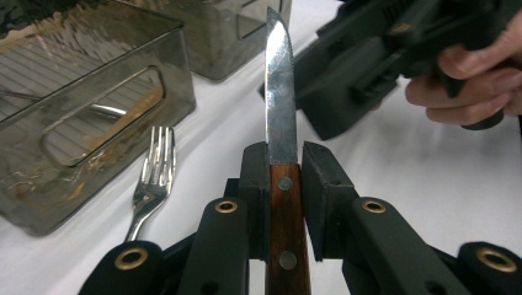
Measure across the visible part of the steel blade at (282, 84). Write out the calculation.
Actual size ≈ 1.2 cm
Edges: (266, 86), (293, 84)
Apparent size = √((293 - 266)² + (86 - 84)²) = 27 px
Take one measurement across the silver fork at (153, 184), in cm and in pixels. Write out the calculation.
Actual size ≈ 2.4 cm
Edges: (140, 181), (171, 190)
Apparent size = √((171 - 140)² + (190 - 181)²) = 32 px
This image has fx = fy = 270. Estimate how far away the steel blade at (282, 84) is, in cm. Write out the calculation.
Depth = focal length · actual size / apparent size = 270 · 1.2 / 27 = 12.0 cm
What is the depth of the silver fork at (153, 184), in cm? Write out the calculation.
Depth = focal length · actual size / apparent size = 270 · 2.4 / 32 = 20.2 cm
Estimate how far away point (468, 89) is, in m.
0.16
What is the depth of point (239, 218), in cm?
6.3
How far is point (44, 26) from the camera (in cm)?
31.0
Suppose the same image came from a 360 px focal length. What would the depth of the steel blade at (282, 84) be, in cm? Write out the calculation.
Depth = focal length · actual size / apparent size = 360 · 1.2 / 27 = 16.0 cm
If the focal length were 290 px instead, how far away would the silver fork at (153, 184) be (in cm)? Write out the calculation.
Depth = focal length · actual size / apparent size = 290 · 2.4 / 32 = 21.8 cm
